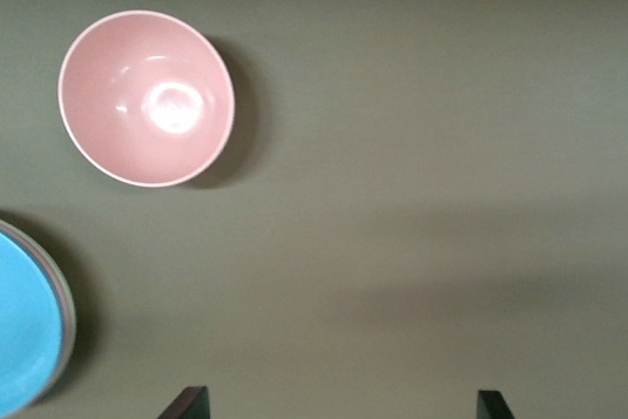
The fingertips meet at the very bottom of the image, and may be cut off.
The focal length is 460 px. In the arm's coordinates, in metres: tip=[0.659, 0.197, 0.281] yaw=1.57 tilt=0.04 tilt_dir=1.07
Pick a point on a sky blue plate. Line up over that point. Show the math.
Sky blue plate: at (31, 315)
Spot straight below the gripper: (352, 258)
Offset right in the picture ~ -0.298 m
Offset up in the picture ~ -0.046 m
Picture right, in the arm's axes = (cos(yaw), sin(yaw)) = (cos(1.57), sin(1.57)) = (0.001, 1.000)
Picture up, in the arm's axes = (-sin(yaw), cos(yaw)) = (-1.000, 0.001)
Move = offset right * picture right + offset up * picture up = -0.298 * (0.001, 1.000) + (-0.046) * (-1.000, 0.001) = (0.046, -0.298) m
Target = tip + move = (0.659, 0.197) + (0.046, -0.298) = (0.705, -0.101) m
Distance to move = sqrt(0.046**2 + (-0.298)**2) = 0.302 m
Lined up before the move (within 0.02 m)? 0.302 >= 0.02, so no
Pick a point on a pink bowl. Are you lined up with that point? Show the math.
Pink bowl: at (146, 92)
Spot straight below the gripper: (352, 258)
Offset right in the picture ~ -0.177 m
Offset up in the picture ~ 0.153 m
Picture right, in the arm's axes = (cos(yaw), sin(yaw)) = (cos(1.57), sin(1.57)) = (0.001, 1.000)
Picture up, in the arm's axes = (-sin(yaw), cos(yaw)) = (-1.000, 0.001)
Move = offset right * picture right + offset up * picture up = -0.177 * (0.001, 1.000) + 0.153 * (-1.000, 0.001) = (-0.153, -0.177) m
Target = tip + move = (0.659, 0.197) + (-0.153, -0.177) = (0.506, 0.020) m
Distance to move = sqrt((-0.153)**2 + (-0.177)**2) = 0.234 m
Lined up (within 0.02 m)? 0.234 >= 0.02, so no
